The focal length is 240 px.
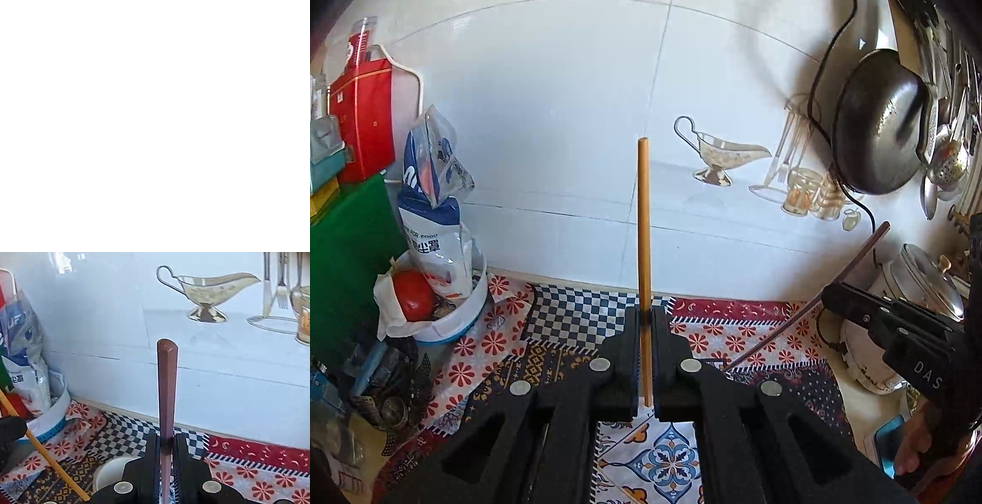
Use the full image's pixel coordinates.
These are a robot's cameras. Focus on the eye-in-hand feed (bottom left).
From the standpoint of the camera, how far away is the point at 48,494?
15.56 inches

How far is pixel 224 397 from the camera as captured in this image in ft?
1.196

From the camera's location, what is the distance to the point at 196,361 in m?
0.352

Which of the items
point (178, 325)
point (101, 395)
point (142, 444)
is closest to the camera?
point (178, 325)

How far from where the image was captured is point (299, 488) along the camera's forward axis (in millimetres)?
318

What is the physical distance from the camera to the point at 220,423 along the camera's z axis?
0.397m

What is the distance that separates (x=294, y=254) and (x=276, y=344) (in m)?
0.119

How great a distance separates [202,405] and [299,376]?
0.174m

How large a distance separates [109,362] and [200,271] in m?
0.250

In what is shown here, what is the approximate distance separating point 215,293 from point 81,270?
22.5 centimetres

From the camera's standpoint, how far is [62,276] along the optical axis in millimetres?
381

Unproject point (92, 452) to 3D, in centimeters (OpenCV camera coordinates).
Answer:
(-13.4, 16.0, 47.7)

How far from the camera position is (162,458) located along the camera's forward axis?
12.2 cm

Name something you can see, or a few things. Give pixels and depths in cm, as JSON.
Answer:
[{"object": "patterned cloth", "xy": [264, 475], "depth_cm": 36.1}, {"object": "white cup", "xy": [110, 473], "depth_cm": 33.3}, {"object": "brownish-pink chopstick", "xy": [167, 383], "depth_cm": 9.2}]

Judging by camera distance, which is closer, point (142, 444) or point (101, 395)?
point (142, 444)

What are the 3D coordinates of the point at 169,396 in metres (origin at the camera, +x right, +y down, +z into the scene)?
(0.006, 0.008, 0.097)

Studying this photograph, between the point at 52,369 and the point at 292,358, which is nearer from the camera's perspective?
the point at 292,358

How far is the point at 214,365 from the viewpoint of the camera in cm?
34.1
